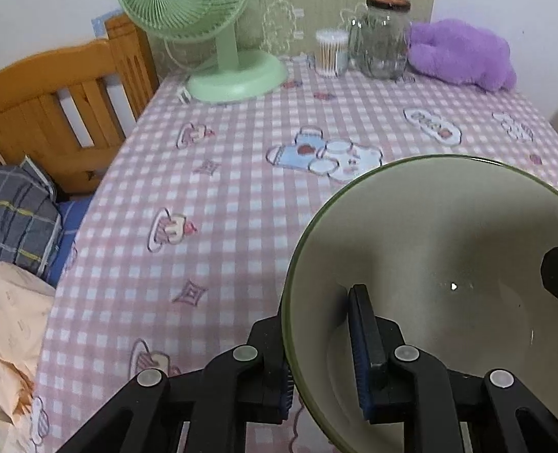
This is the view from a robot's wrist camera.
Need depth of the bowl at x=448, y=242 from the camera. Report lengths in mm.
129mm
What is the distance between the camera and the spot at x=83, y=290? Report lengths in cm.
27.2cm
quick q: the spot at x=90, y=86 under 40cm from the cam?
nope
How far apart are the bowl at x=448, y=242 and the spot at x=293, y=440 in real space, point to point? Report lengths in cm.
17.1cm
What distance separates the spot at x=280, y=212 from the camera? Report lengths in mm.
312mm
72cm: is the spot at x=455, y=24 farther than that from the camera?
nope
